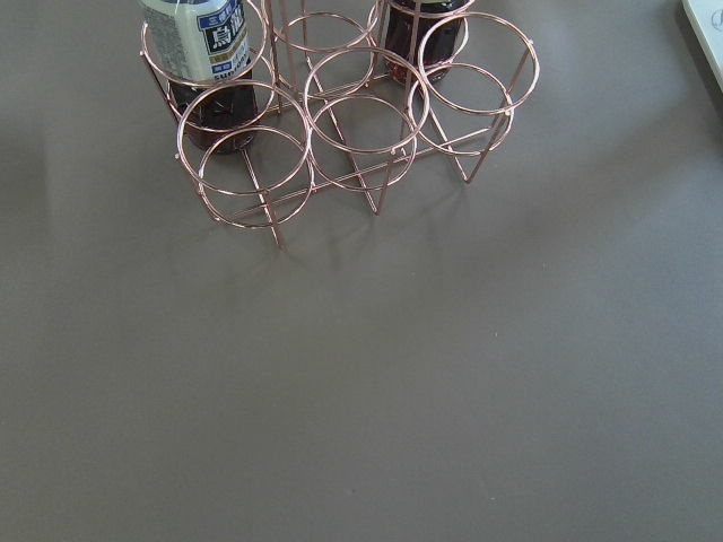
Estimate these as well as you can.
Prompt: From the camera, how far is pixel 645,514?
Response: The camera is 40.3 centimetres from pixel 645,514.

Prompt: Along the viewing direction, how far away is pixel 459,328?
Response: 43.7 centimetres, roughly.

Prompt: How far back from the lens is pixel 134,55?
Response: About 49.4 centimetres from the camera.

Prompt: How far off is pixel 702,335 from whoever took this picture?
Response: 44.7 centimetres.

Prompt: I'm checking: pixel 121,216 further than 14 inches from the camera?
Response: yes

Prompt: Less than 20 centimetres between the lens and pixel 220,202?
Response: no

